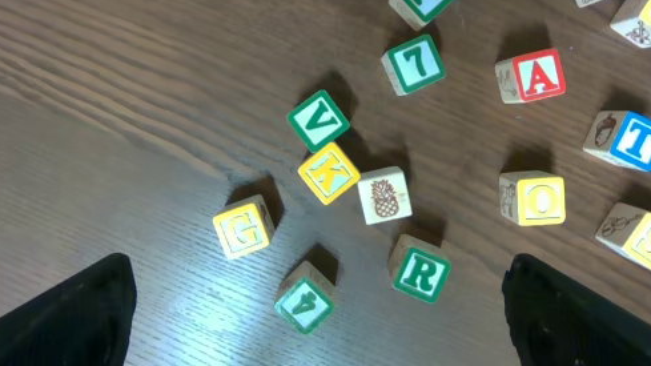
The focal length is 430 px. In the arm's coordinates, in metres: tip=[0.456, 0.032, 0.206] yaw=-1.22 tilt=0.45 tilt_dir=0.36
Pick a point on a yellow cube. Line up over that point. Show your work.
Yellow cube: at (329, 173)
Going straight down, the gripper lands at: (314, 179)
Error right in the image ≈ 0.010 m
Error up in the image ≈ 0.004 m
Image right, in the arm's axes = (cos(yaw), sin(yaw)) = (cos(-1.22), sin(-1.22)) = (0.344, -0.939)
Image up, in the arm's axes = (-sin(yaw), cos(yaw)) = (0.939, 0.344)
Move = error right × image right + error up × image up = 0.010 × (0.344, -0.939) + 0.004 × (0.939, 0.344) = (0.007, -0.008) m
New position = tip + move = (0.456, 0.032) + (0.007, -0.008) = (0.463, 0.024) m
Distance to move = √(0.007² + (-0.008)²) = 0.011 m
Already lined up (within 0.02 m)? 0.011 < 0.02, so yes
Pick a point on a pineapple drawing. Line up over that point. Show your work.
Pineapple drawing: at (385, 200)
Going straight down, the gripper lands at: (314, 179)
Error right in the image ≈ 0.045 m
Error up in the image ≈ -0.013 m
Image right, in the arm's axes = (cos(yaw), sin(yaw)) = (cos(-1.22), sin(-1.22)) = (0.344, -0.939)
Image up, in the arm's axes = (-sin(yaw), cos(yaw)) = (0.939, 0.344)
Move = error right × image right + error up × image up = 0.045 × (0.344, -0.939) + (-0.013) × (0.939, 0.344) = (0.003, -0.047) m
New position = tip + move = (0.456, 0.032) + (0.003, -0.047) = (0.459, -0.015) m
Distance to move = √(0.003² + (-0.047)²) = 0.047 m
Already lined up (within 0.02 m)? 0.047 ≥ 0.02, so no
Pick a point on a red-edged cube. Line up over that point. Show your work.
Red-edged cube: at (530, 73)
Going straight down, the gripper lands at: (314, 179)
Error right in the image ≈ 0.135 m
Error up in the image ≈ 0.068 m
Image right, in the arm's axes = (cos(yaw), sin(yaw)) = (cos(-1.22), sin(-1.22)) = (0.344, -0.939)
Image up, in the arm's axes = (-sin(yaw), cos(yaw)) = (0.939, 0.344)
Move = error right × image right + error up × image up = 0.135 × (0.344, -0.939) + 0.068 × (0.939, 0.344) = (0.110, -0.103) m
New position = tip + move = (0.456, 0.032) + (0.110, -0.103) = (0.566, -0.071) m
Distance to move = √(0.110² + (-0.103)²) = 0.151 m
Already lined up (within 0.02 m)? 0.151 ≥ 0.02, so no
